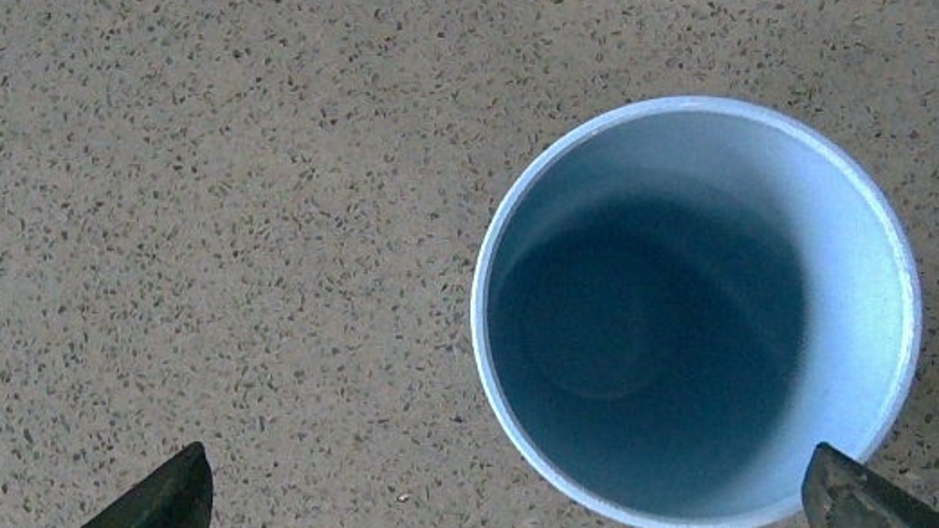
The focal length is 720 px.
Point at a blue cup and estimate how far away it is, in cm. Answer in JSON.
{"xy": [696, 307], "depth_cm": 22.4}
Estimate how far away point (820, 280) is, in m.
0.15
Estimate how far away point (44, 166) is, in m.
0.24
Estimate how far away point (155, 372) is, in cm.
23.4
